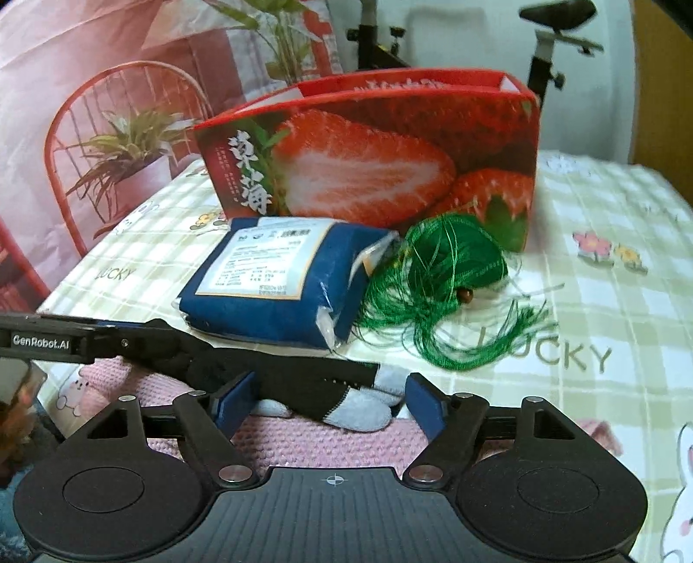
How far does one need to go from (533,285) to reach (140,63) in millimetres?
788

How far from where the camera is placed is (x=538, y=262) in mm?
220

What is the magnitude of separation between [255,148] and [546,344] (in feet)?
0.905

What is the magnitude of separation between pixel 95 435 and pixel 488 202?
257 mm

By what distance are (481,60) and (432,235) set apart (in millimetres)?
1191

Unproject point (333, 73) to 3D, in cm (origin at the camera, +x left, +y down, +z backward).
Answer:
(-0.5, -74.1, -85.7)

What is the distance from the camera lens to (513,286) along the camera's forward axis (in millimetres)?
210

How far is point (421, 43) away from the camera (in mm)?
940

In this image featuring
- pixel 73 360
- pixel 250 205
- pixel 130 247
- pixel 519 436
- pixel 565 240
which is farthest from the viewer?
pixel 130 247

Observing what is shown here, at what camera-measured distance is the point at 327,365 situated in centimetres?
17.0

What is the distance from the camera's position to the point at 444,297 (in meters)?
0.196

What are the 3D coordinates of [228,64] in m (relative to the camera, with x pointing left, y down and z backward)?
(0.257, -0.592, -0.616)

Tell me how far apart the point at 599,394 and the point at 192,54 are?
2.903 ft

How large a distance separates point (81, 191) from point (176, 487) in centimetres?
70.2

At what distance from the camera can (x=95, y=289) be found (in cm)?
34.5

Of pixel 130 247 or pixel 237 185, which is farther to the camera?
pixel 130 247

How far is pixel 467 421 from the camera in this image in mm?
75

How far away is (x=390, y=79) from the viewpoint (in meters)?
0.352

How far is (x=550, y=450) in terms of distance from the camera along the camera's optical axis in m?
0.054

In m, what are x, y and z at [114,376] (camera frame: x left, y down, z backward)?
(0.144, 0.049, -0.177)

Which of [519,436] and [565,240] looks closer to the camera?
[519,436]

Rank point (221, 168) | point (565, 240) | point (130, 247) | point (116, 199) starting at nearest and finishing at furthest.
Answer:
point (565, 240)
point (221, 168)
point (130, 247)
point (116, 199)

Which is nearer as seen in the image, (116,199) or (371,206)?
(371,206)
